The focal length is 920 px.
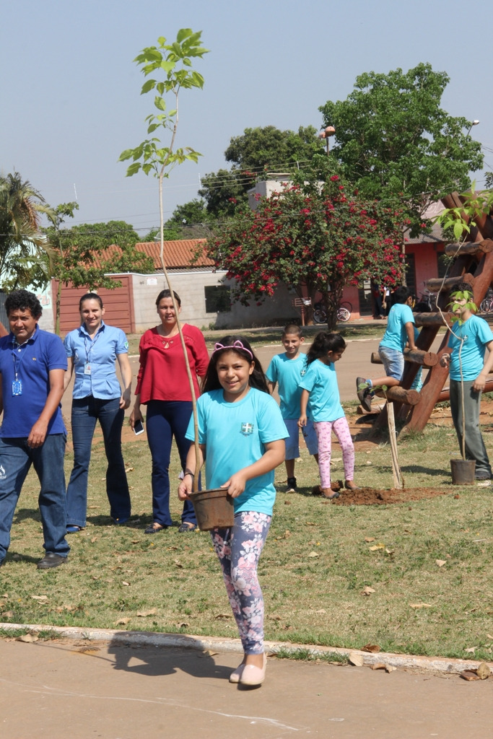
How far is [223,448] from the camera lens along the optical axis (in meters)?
4.41

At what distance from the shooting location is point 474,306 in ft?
30.0

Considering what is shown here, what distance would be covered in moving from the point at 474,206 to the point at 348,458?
111 inches

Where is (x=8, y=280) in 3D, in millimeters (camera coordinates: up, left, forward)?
(2773, 7409, 28516)

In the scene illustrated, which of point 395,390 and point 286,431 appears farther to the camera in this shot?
point 395,390

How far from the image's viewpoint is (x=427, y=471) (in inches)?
394

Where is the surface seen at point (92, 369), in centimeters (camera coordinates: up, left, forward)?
(0, 133, 788)

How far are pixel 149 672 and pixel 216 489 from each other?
1.08 meters

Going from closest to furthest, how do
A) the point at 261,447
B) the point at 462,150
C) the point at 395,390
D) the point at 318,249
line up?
the point at 261,447 < the point at 395,390 < the point at 318,249 < the point at 462,150

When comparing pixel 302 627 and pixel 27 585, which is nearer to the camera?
pixel 302 627

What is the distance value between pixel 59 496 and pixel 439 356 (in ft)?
21.8

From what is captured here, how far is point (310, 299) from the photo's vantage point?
123ft

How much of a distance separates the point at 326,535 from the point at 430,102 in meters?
37.0

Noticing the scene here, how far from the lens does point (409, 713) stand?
376 cm

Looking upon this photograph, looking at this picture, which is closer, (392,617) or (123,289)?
(392,617)

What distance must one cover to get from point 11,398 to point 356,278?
2621 cm

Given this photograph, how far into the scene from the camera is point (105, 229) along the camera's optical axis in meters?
63.6

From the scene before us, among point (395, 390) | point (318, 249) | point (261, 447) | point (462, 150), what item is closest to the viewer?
point (261, 447)

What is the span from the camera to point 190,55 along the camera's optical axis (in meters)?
4.59

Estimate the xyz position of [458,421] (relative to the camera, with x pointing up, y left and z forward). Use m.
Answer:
(-0.53, -2.15, 9.27)

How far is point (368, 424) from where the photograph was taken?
45.7 feet

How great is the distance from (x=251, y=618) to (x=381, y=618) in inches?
47.8

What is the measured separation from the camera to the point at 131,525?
8180mm
